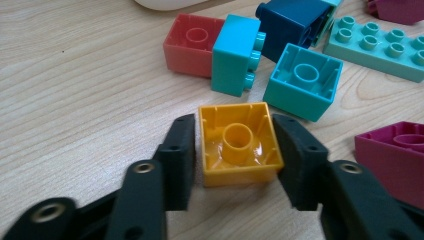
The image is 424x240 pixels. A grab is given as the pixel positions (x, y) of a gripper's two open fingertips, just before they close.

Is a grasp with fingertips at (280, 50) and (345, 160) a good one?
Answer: No

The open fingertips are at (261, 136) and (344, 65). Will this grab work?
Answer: Yes

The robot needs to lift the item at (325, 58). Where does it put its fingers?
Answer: [[254, 138], [346, 64]]

